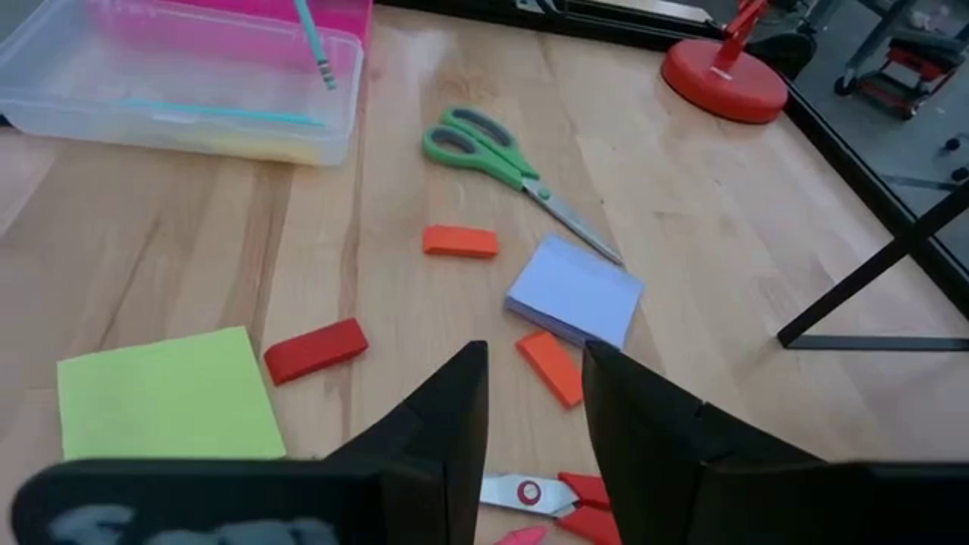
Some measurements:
Input: After rotating the image 180 degrees, does the red block at (314, 350) appear to the left of the red scissors?
Output: No
Input: Suppose a coordinate system puts the red block at (314, 350) at a higher x than the red scissors. Toward which image side, right or left, does x increase?
Output: Left
Input: In top-left-origin pixel coordinates, would checking whether the y of the orange block at (448, 241) is below the y of the red block at (314, 350) numerically return true?
Output: Yes
